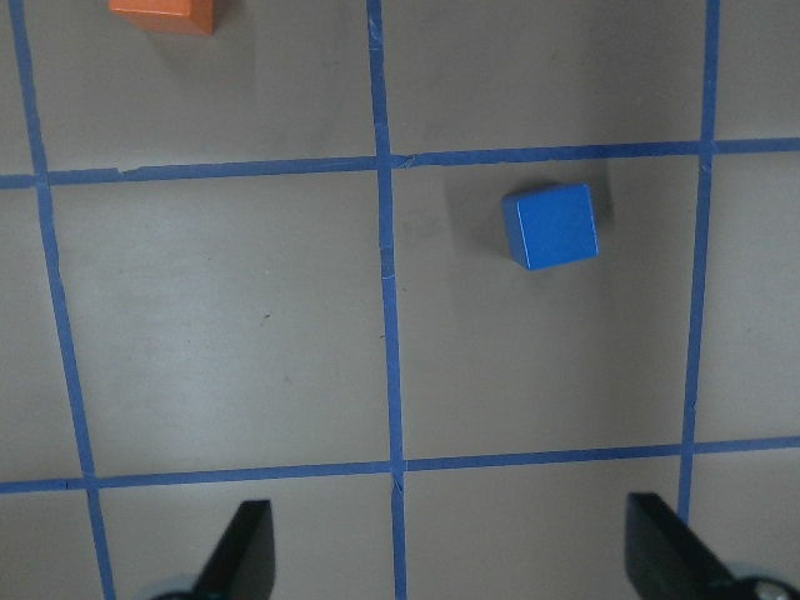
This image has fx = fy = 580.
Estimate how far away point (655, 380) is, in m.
0.463
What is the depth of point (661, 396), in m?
0.466
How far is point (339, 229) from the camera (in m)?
0.429
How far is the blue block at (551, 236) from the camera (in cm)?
38.7
